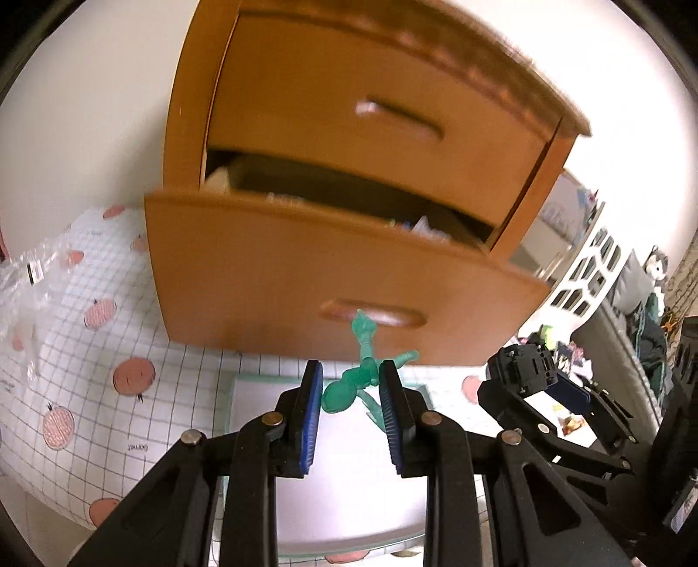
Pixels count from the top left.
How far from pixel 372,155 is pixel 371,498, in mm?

394 mm

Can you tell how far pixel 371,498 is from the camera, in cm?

26.8 cm

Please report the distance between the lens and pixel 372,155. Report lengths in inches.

9.5 in

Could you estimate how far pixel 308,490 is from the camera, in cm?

25.3 cm

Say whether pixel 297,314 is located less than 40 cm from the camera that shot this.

yes

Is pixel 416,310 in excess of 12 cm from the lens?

yes

